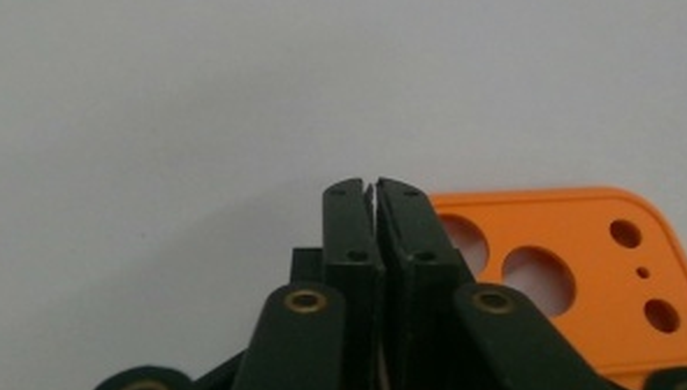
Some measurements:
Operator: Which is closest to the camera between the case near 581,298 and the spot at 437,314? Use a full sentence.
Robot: Of the spot at 437,314 and the case near 581,298, the one nearer the lens is the spot at 437,314.
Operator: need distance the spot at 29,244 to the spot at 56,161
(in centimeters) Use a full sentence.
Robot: Between the spot at 29,244 and the spot at 56,161, the distance is 2.5 cm.
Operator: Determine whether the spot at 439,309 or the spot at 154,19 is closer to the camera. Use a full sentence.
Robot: In the comparison between the spot at 439,309 and the spot at 154,19, the closer to the camera is the spot at 439,309.
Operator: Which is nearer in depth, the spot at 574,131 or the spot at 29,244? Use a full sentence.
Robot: In the depth comparison of the spot at 574,131 and the spot at 29,244, the closer one is the spot at 29,244.
